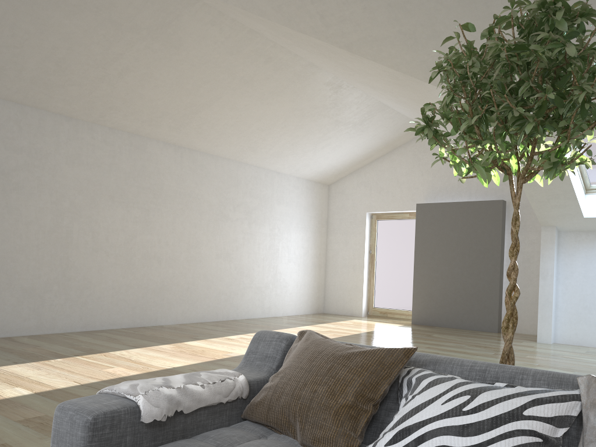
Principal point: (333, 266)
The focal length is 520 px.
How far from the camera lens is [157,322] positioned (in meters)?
7.77

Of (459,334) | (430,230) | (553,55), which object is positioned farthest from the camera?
(430,230)

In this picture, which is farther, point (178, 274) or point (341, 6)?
point (178, 274)

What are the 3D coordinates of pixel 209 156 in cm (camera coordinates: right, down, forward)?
(-205, -181, 849)

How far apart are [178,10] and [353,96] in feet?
10.4

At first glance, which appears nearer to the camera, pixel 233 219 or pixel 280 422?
pixel 280 422

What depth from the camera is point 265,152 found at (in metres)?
8.97

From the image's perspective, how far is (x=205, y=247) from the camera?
848 cm

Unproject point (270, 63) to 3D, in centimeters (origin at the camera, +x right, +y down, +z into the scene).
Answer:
(-82, -261, 665)

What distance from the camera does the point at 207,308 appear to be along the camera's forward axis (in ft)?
28.0

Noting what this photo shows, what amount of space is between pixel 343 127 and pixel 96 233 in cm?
431

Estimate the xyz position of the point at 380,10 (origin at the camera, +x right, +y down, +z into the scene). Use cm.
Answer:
(42, -230, 464)

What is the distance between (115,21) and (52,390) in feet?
12.4

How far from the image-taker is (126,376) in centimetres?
430

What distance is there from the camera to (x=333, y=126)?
8.69 metres

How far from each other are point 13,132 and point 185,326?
341cm

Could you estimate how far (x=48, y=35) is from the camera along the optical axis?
5272 millimetres

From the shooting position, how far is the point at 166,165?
782 cm

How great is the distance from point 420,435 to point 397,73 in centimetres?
481

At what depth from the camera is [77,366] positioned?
15.1 ft

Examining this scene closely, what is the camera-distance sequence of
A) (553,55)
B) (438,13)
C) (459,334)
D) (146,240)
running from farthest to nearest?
(459,334) > (146,240) > (438,13) > (553,55)

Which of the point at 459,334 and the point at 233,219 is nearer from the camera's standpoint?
the point at 459,334

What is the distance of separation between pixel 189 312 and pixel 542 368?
5.31m
